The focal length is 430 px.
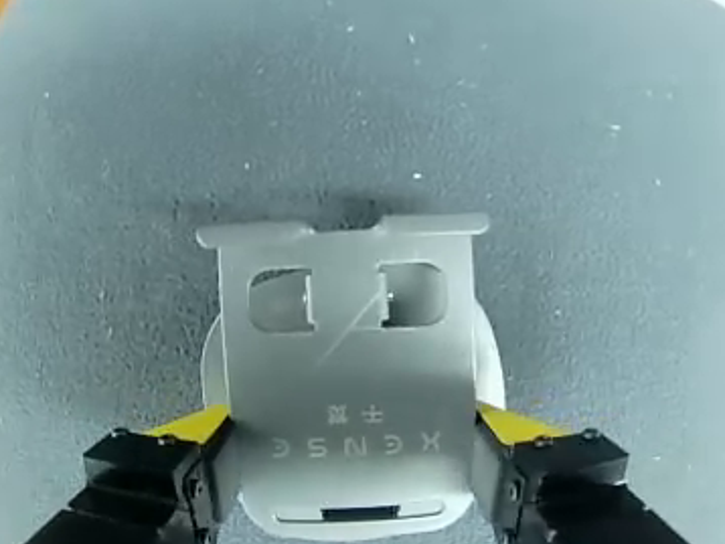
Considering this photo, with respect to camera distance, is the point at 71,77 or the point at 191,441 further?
the point at 71,77

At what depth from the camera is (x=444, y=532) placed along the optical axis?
0.117m

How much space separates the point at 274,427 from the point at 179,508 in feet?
0.119

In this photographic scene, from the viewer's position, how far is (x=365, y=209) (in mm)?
116

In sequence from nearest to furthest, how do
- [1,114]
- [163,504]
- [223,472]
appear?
[163,504]
[223,472]
[1,114]

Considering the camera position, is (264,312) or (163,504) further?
(264,312)

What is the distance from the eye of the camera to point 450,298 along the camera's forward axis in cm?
10.3

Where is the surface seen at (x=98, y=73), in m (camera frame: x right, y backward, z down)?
(-0.091, -0.115, -0.068)

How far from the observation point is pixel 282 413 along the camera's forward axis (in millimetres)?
100

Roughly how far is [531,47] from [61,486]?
0.228 metres

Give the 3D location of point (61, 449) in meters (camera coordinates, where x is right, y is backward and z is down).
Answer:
(-0.107, -0.115, 0.065)

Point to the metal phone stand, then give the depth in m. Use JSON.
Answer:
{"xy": [341, 367], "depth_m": 0.101}

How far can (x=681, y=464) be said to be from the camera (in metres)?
0.119

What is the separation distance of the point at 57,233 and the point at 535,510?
0.153m

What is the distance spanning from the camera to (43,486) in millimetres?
115

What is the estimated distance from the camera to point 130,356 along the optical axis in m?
0.115

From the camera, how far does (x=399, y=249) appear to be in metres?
0.103
